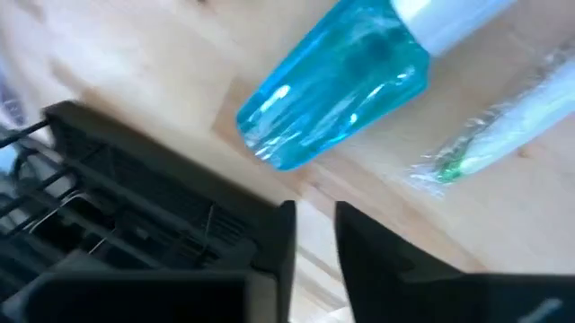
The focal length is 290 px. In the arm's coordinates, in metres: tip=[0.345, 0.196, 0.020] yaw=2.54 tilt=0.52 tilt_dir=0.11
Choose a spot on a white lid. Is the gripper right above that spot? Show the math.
White lid: at (442, 21)
Where the gripper would land: (338, 164)
Gap right in the image ~ 0.024 m
Gap up in the image ~ 0.065 m
Image right, in the arm's axes = (cos(yaw), sin(yaw)) = (cos(2.54), sin(2.54)) = (-0.824, 0.566)
Image up, in the arm's axes = (-sin(yaw), cos(yaw)) = (-0.566, -0.824)
Move = gap right * image right + gap up * image up = 0.024 * (-0.824, 0.566) + 0.065 * (-0.566, -0.824) = (-0.057, -0.040) m
New position = tip + move = (0.345, 0.196) + (-0.057, -0.040) = (0.288, 0.156) m
Distance to move = sqrt((-0.057)**2 + (-0.040)**2) = 0.070 m
Lined up (within 0.02 m)? 0.070 >= 0.02, so no
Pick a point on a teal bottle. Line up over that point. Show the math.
Teal bottle: at (352, 73)
Where the gripper would land: (338, 164)
Gap right in the image ~ 0.004 m
Gap up in the image ~ 0.049 m
Image right, in the arm's axes = (cos(yaw), sin(yaw)) = (cos(2.54), sin(2.54)) = (-0.824, 0.566)
Image up, in the arm's axes = (-sin(yaw), cos(yaw)) = (-0.566, -0.824)
Move = gap right * image right + gap up * image up = 0.004 * (-0.824, 0.566) + 0.049 * (-0.566, -0.824) = (-0.031, -0.038) m
New position = tip + move = (0.345, 0.196) + (-0.031, -0.038) = (0.314, 0.158) m
Distance to move = sqrt((-0.031)**2 + (-0.038)**2) = 0.049 m
Lined up before moving (within 0.02 m)? 0.049 >= 0.02, so no
